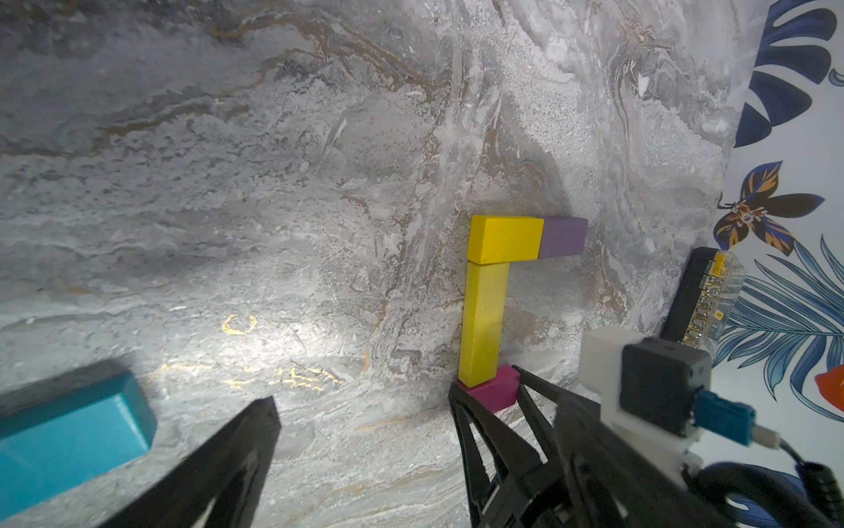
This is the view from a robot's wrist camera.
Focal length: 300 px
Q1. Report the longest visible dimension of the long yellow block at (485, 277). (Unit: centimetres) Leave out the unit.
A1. 8.8

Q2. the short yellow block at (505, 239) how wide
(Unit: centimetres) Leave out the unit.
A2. 3.0

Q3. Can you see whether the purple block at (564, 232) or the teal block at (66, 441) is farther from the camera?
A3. purple block

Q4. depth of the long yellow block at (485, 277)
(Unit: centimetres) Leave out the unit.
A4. 20.3

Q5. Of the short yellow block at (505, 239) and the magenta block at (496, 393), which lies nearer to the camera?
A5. short yellow block

